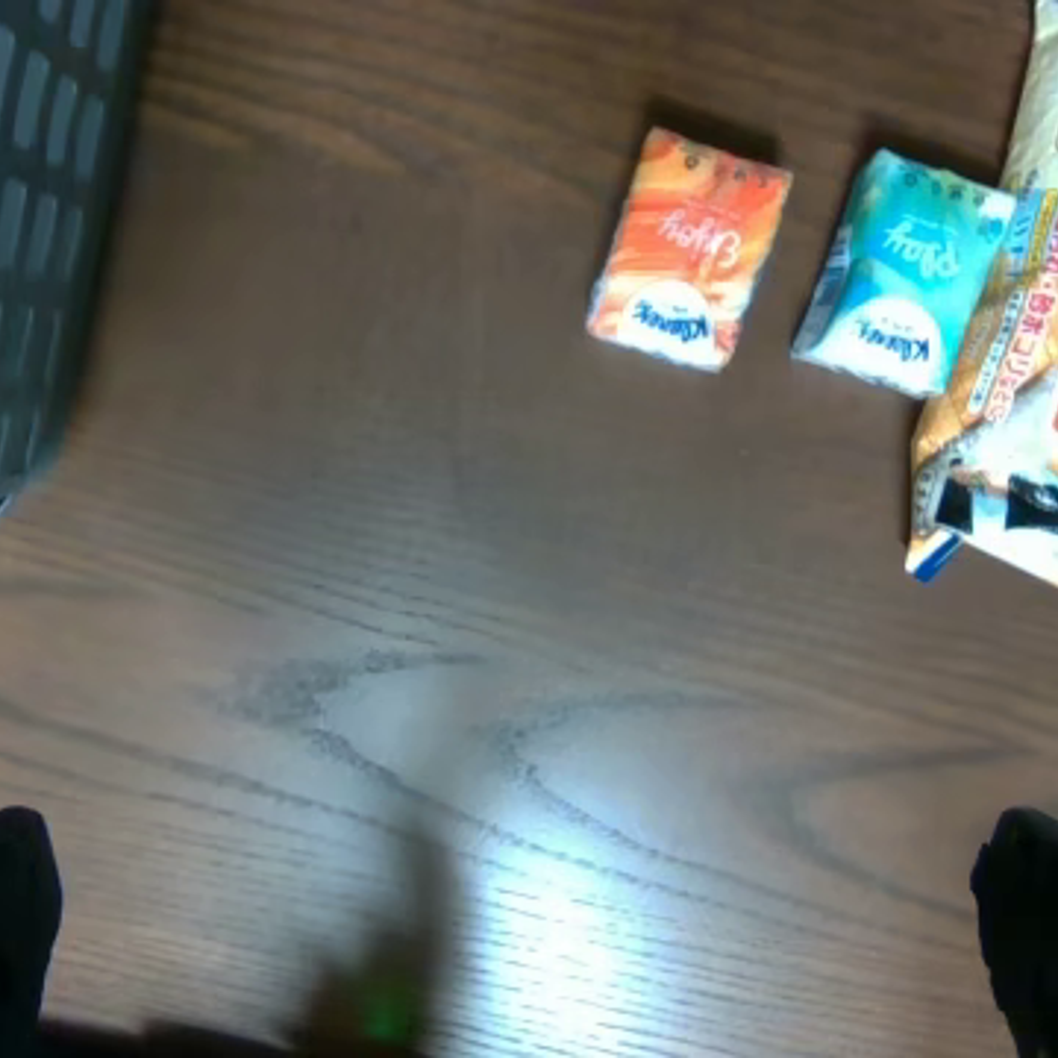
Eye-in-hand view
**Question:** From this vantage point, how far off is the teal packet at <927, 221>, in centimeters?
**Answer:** approx. 32.5 centimeters

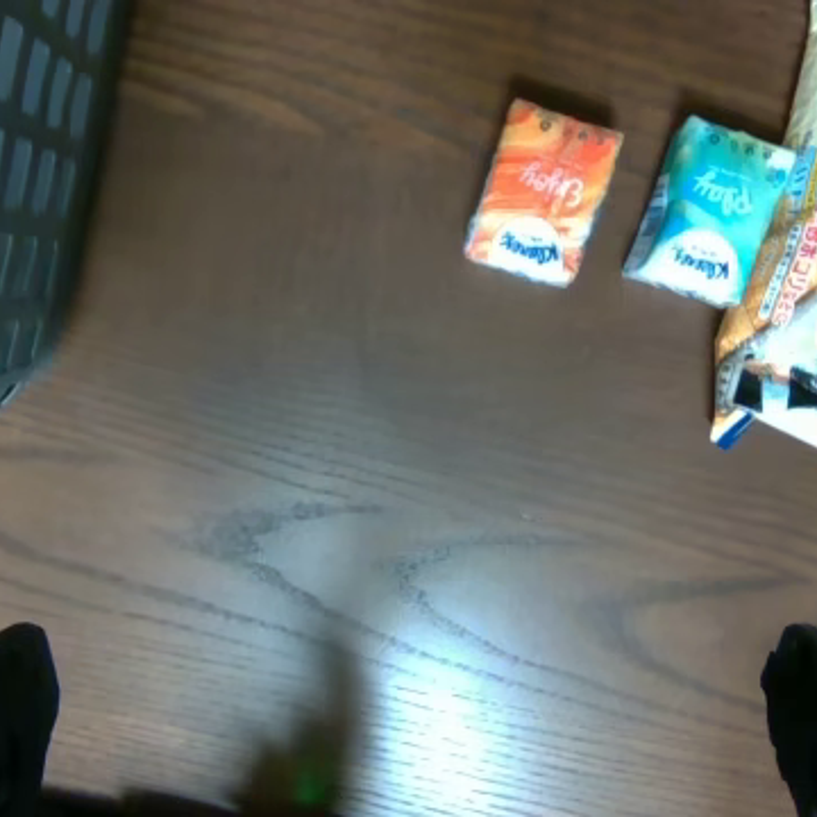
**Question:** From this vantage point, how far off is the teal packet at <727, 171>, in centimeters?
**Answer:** approx. 32.5 centimeters

